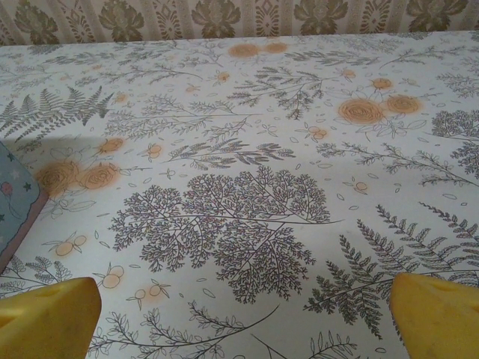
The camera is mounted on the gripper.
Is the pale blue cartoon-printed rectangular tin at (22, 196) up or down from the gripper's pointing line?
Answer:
down
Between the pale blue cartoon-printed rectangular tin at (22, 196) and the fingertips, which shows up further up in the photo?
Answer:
The pale blue cartoon-printed rectangular tin at (22, 196).
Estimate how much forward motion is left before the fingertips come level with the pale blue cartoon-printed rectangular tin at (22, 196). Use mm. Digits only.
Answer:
119
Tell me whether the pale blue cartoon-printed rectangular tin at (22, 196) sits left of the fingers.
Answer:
Yes.
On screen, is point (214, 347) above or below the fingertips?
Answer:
Below.
